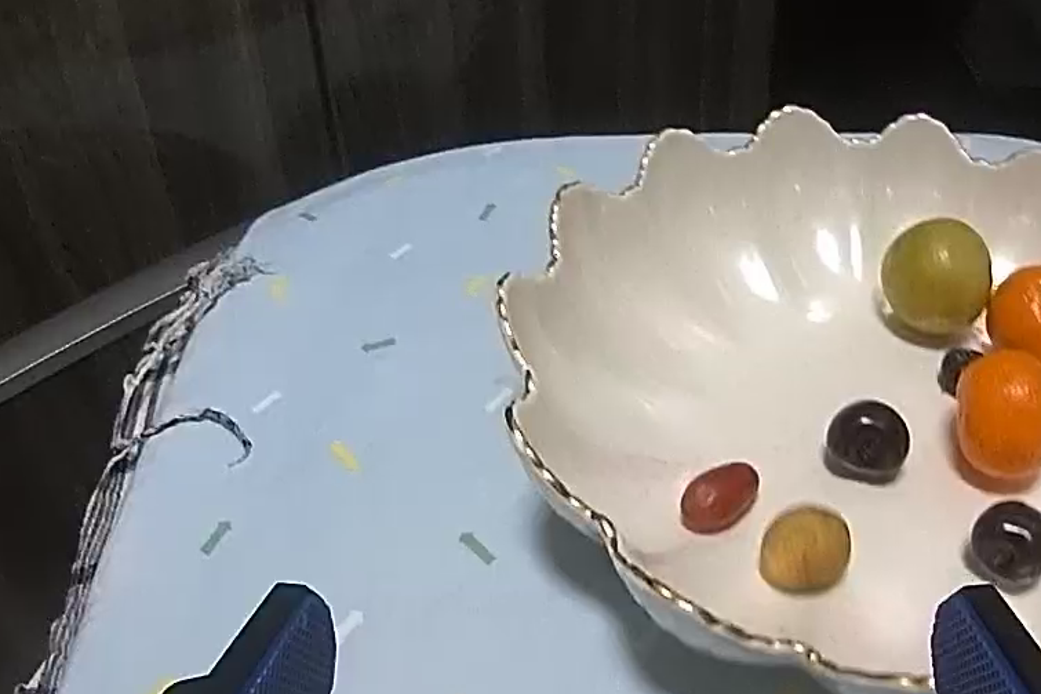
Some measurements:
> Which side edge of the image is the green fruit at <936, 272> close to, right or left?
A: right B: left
A
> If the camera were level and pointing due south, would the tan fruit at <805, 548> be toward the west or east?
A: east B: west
B
